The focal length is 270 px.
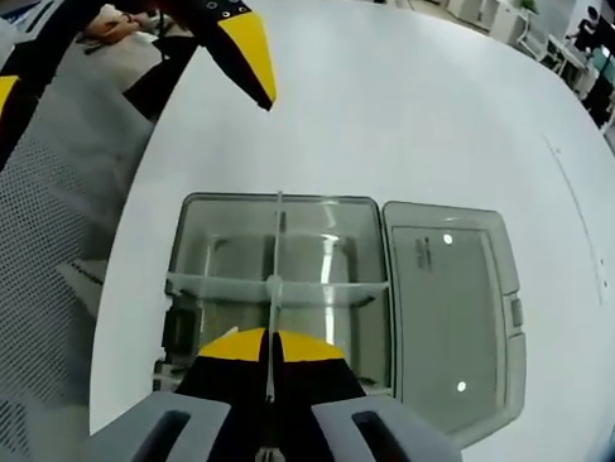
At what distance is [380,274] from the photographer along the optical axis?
0.488ft

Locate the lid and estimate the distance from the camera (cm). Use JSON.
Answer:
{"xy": [453, 307], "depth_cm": 15.3}

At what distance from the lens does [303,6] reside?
1.379ft

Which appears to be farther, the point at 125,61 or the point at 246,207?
the point at 125,61

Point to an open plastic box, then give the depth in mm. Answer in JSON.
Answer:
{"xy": [340, 236], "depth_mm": 187}

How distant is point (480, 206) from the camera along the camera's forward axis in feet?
0.718

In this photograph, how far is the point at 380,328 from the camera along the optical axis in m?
0.139

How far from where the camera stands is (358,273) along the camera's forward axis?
17.7cm

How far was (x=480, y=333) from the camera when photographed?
14.7 centimetres

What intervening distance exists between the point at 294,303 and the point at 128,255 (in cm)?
13.4

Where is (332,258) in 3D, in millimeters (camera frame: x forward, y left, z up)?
(186, -18, -19)

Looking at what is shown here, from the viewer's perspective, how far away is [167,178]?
208 millimetres

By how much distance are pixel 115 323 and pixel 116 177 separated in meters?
0.139

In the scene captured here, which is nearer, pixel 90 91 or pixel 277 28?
pixel 90 91

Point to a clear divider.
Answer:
[274, 284]

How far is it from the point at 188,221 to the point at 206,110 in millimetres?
165

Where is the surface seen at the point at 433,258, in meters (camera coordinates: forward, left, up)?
(0.165, -0.085, -0.019)

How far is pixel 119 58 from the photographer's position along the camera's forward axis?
612mm

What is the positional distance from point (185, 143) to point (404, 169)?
8.20 inches
